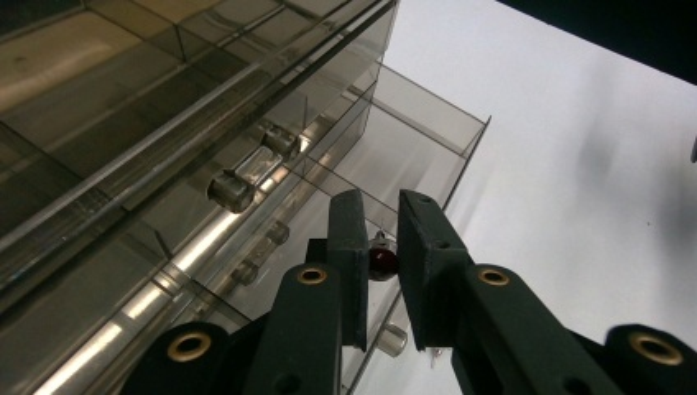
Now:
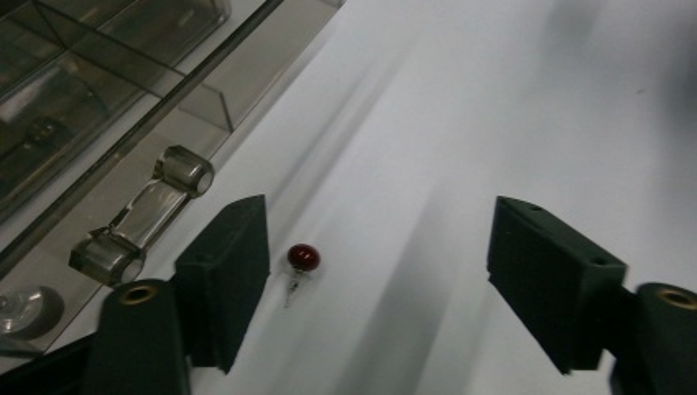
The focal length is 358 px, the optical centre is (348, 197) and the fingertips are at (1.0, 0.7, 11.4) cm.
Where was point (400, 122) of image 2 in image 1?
[488, 234]
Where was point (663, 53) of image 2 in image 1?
[660, 193]
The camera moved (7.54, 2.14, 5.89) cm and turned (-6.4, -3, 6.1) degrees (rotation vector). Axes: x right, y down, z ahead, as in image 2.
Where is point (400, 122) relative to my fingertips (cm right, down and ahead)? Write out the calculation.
Match in image 1: (488, 234)
Lens distortion: small
With the camera's turn undone = (488, 234) rotated by (6.4, 3, -6.1) degrees = (511, 178)
Disparity in x = 511 - 400 = 111 px
Pixels from centre = 511 - 348 = 163 px
Depth = (focal length * move right - pixels from centre * move ahead) / disparity = (358 * 7.54 - 163 * 5.89) / 111 = (2699.32 - 960.07) / 111 = 1739.25 / 111 = 15.7 cm
Right of the camera = (x - centre x) * depth / focal length = (400 - 348) * 15.7 / 358 = 2.3 cm
Down from the camera = (y - centre y) * depth / focal length = (122 - 197) * 15.7 / 358 = -3.3 cm
From the fingertips = (right, down, depth) - fingertips = (2.3, -3.3, 15.7) - (1.0, 0.7, 11.4) = (1.3, -4.0, 4.3) cm
Would closing now pinch that exact spot? no
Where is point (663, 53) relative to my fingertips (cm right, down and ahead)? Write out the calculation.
Match in image 1: (660, 193)
Lens distortion: small
With the camera's turn undone = (660, 193) rotated by (6.4, 3, -6.1) degrees = (694, 115)
Disparity in y = 115 - 53 = 62 px
Pixels from centre = 115 - 197 = -82 px
Depth = (focal length * move down - pixels from centre * move ahead) / disparity = (358 * 2.14 - (-82) * 5.89) / 62 = (766.12 - (-482.98)) / 62 = 1249.1 / 62 = 20.1 cm
Right of the camera = (x - centre x) * depth / focal length = (663 - 348) * 20.1 / 358 = 17.7 cm
Down from the camera = (y - centre y) * depth / focal length = (53 - 197) * 20.1 / 358 = -8.1 cm
From the fingertips = (right, down, depth) - fingertips = (17.7, -8.1, 20.1) - (1.0, 0.7, 11.4) = (16.7, -8.8, 8.7) cm
Would closing now pinch that exact spot? no
